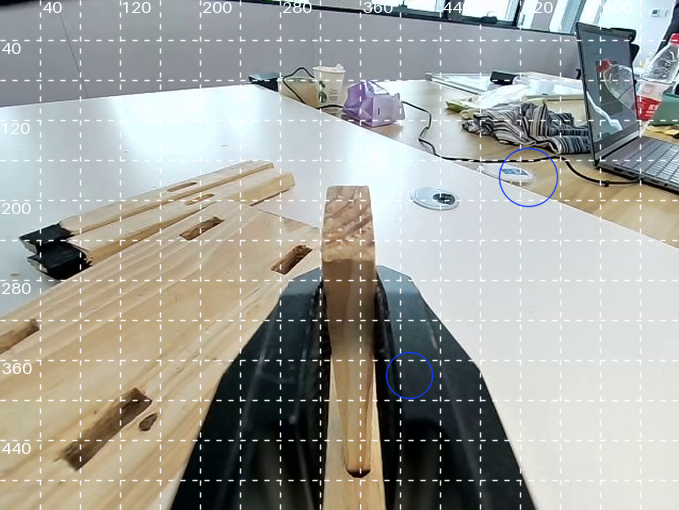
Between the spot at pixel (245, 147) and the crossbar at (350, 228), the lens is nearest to the crossbar at (350, 228).
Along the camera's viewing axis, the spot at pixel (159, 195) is 31.5 cm out.
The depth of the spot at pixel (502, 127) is 63.7 cm.
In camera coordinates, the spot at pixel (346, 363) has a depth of 9.0 cm.
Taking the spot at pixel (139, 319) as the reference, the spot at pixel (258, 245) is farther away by 6.1 cm.
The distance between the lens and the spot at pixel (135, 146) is 48.0 cm.
